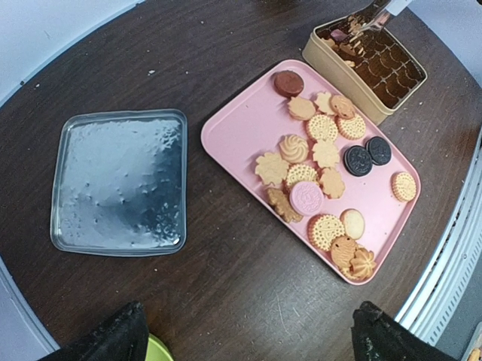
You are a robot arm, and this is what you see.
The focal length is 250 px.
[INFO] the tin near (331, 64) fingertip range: 37.7cm
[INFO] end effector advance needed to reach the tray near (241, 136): 26.8cm
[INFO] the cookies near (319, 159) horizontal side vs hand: right
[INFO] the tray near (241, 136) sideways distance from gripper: left by 1.2cm
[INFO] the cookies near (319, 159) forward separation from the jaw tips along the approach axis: 25.2cm
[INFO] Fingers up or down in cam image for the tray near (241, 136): up
